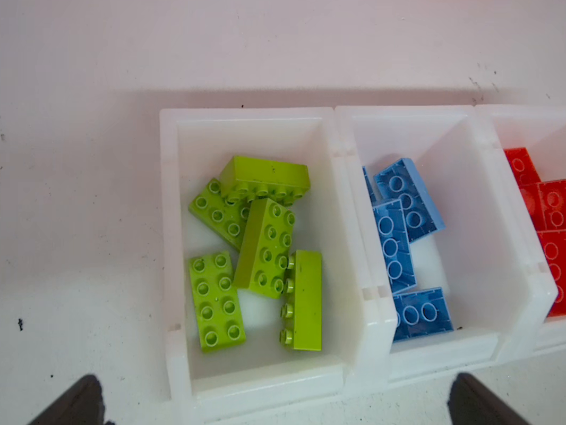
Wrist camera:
- Along the tool's pointing axis, how far past the tip is the small blue brick at column 398, row 181 in m?
- 0.223 m
- hmm, the small red studded plastic brick at column 554, row 238... left of my hand or right?
- Right
- Find: distance between gripper tips and the lime green lego at column 214, row 294. (in m)
- 0.173 m
